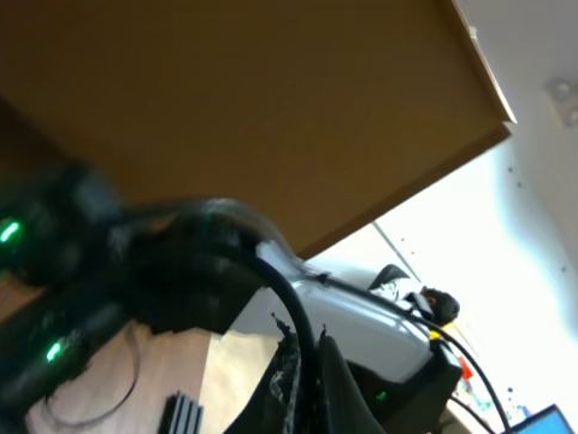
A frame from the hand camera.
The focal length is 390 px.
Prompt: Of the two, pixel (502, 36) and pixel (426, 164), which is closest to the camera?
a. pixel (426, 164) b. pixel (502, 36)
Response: a.

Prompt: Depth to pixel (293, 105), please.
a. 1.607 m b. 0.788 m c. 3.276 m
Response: b.

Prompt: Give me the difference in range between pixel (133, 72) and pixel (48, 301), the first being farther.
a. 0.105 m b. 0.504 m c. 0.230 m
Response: b.

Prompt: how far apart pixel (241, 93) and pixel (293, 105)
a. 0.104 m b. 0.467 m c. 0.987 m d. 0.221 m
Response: a.

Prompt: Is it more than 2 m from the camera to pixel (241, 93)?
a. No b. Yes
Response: a.

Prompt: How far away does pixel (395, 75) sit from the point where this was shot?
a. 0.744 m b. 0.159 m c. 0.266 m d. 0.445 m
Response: a.

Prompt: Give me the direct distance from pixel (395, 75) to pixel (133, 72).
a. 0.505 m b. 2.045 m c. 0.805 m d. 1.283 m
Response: a.

